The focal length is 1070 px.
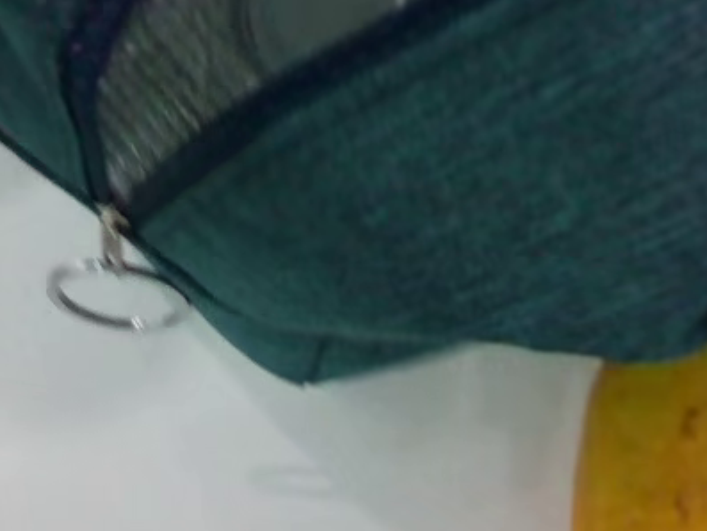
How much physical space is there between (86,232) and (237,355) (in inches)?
2.14

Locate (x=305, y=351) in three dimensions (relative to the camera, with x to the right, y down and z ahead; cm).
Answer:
(-1.1, 2.0, 24.6)

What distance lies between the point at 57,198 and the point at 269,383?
0.257ft

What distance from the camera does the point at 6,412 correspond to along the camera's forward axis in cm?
28.6

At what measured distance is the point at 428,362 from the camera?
0.908ft

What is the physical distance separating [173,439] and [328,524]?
45mm

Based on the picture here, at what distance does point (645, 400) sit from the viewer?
0.255 meters

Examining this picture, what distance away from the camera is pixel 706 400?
0.254m

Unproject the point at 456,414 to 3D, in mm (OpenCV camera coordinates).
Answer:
(26, 38, 274)

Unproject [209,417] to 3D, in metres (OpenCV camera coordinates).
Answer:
(-0.037, 0.039, 0.280)

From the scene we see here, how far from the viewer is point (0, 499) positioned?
0.920 ft

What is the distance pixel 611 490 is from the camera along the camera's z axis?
0.251 m

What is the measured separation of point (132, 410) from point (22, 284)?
47 mm

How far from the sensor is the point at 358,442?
0.900ft

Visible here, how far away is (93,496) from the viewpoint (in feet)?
0.912

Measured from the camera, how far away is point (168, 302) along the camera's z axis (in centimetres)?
28.8

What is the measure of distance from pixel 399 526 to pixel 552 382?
5.2 centimetres

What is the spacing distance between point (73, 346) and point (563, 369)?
128 millimetres
